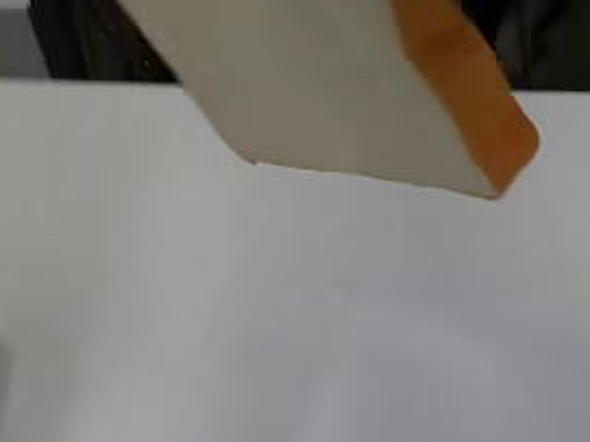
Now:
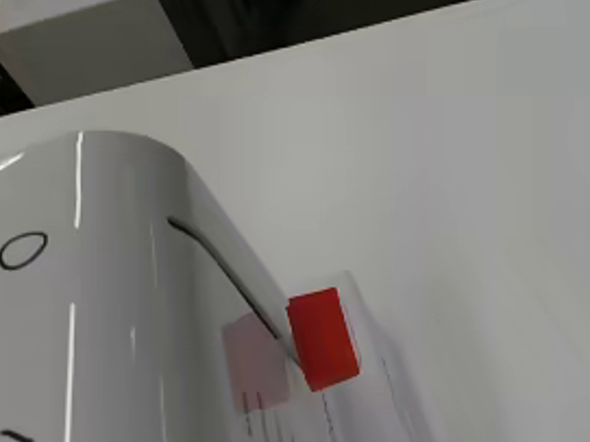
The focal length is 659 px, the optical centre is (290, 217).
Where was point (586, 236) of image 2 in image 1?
[194, 293]
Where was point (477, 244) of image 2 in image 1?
[111, 283]
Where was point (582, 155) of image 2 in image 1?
[225, 231]
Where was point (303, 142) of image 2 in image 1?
[22, 168]
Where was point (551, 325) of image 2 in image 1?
[128, 357]
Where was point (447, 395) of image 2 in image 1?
[17, 398]
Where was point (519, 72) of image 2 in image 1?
[217, 156]
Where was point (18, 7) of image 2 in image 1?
out of view
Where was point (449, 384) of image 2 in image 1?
[24, 390]
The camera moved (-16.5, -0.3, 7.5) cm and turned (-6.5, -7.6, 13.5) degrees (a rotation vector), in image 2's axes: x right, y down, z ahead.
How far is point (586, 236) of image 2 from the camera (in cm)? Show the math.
In image 1: (194, 293)
Lens distortion: small
With the camera's turn undone = (194, 293) rotated by (6.5, 7.6, -13.5) degrees = (293, 228)
Parallax in x = 293 - 586 = -293 px
Pixels from centre = 293 - 290 = 3 px
Depth = (focal length * move right - pixels from centre * move ahead) / parallax = (659 * (-16.5) - 3 * 7.5) / (-293) = (-10873.5 - 22.5) / (-293) = -10896 / (-293) = 37.2 cm
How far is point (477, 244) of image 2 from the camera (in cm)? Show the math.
In image 1: (111, 283)
Lens distortion: small
With the camera's turn undone = (111, 283) rotated by (6.5, 7.6, -13.5) degrees = (213, 236)
Parallax in x = 213 - 477 = -264 px
Pixels from centre = 213 - 290 = -77 px
Depth = (focal length * move right - pixels from centre * move ahead) / parallax = (659 * (-16.5) - (-77) * 7.5) / (-264) = (-10873.5 - (-577.5)) / (-264) = -10296 / (-264) = 39.0 cm
